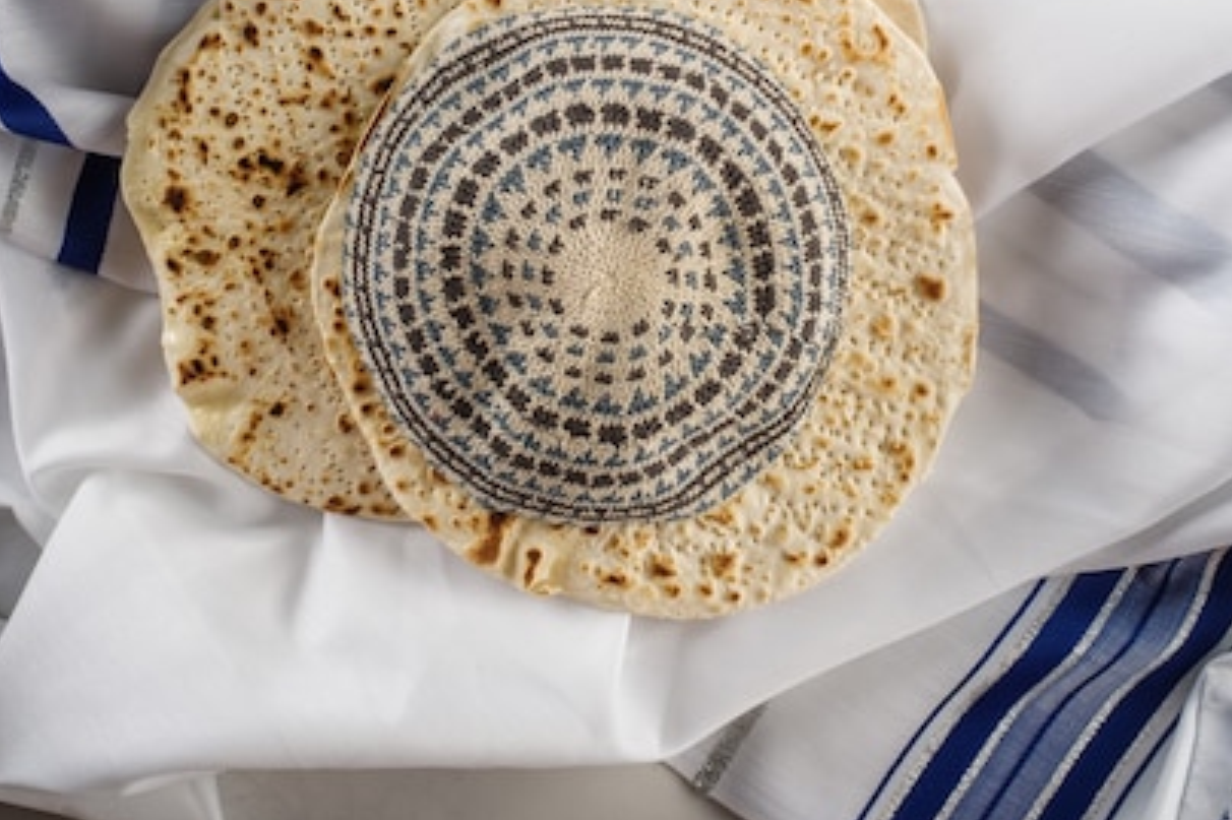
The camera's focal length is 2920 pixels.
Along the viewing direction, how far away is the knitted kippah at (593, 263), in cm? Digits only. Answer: 95.4
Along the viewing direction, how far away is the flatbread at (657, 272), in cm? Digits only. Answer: 95.5
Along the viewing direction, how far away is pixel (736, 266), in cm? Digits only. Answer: 95.9
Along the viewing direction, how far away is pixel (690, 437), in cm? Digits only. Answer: 96.1
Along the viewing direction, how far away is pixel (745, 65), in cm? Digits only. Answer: 95.3
